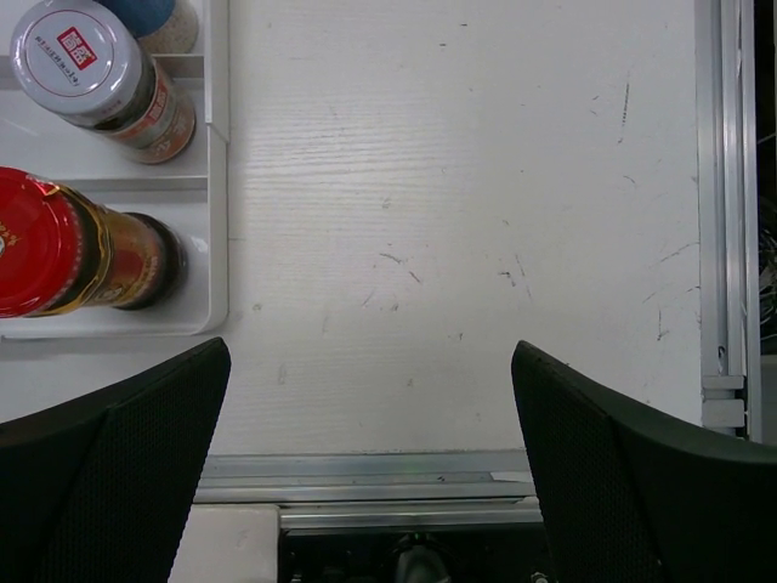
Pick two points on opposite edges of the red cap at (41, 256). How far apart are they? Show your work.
Physical size ≈ 5.5 cm
Edge pixels: (41, 180), (41, 307)
Size in the image = 307 - 180 = 127 px
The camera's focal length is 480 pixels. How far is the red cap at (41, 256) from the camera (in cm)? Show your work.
Distance = focal length · physical size / size in the image = 480 · 5.5 / 127 = 20.8 cm
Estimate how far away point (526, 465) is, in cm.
36.0
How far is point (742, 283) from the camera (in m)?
0.379
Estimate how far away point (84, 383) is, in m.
0.341
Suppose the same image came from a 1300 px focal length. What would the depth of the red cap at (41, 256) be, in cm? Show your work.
Distance = focal length · physical size / size in the image = 1300 · 5.5 / 127 = 56.3 cm
